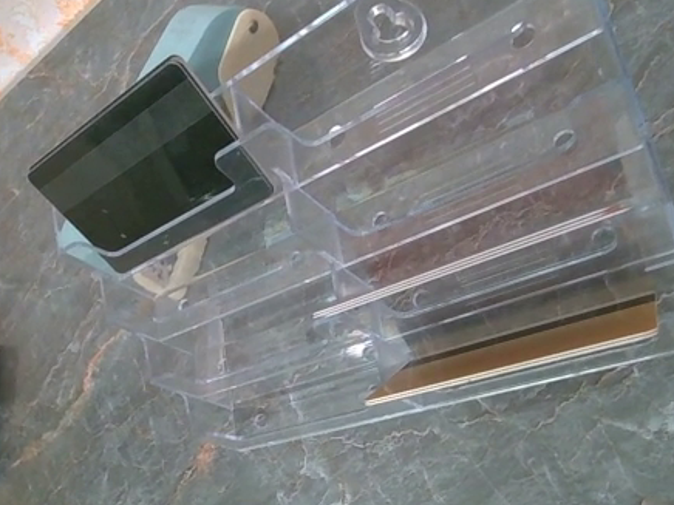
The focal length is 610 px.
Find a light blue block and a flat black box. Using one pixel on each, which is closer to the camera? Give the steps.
Light blue block: at (177, 40), depth ~ 29.1 cm
Flat black box: at (146, 162), depth ~ 21.5 cm
Compare the depths: 21.5 < 29.1
Answer: flat black box
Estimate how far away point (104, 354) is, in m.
0.374
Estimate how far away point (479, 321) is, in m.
0.230
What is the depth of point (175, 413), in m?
0.327
